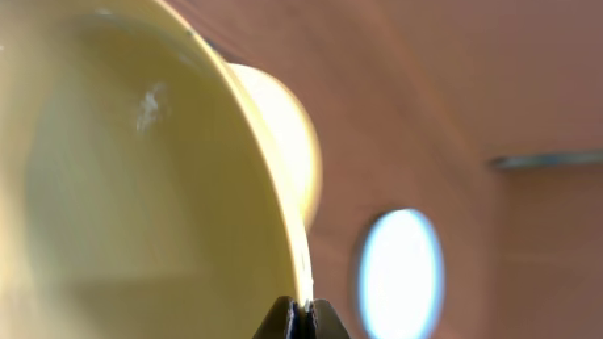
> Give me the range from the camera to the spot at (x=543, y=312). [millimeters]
About 733 mm
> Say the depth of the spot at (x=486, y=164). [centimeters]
About 87.8 cm
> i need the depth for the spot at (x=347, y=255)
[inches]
About 20.2 in
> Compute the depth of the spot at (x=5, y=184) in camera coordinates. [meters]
About 0.168 m
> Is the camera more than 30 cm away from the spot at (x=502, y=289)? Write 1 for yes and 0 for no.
1
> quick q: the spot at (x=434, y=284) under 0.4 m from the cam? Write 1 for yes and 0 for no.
0
